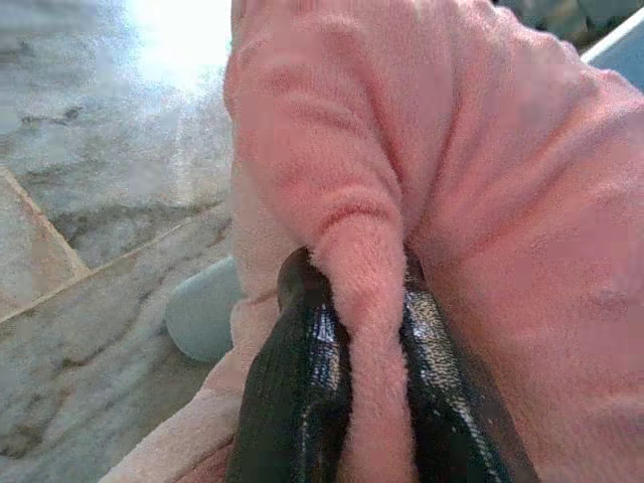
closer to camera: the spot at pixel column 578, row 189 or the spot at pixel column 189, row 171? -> The spot at pixel column 578, row 189
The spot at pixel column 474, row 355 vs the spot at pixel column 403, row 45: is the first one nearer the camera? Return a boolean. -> True
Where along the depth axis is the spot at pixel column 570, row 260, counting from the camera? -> 90 millimeters
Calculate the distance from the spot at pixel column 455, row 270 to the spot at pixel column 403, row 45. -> 55 millimeters
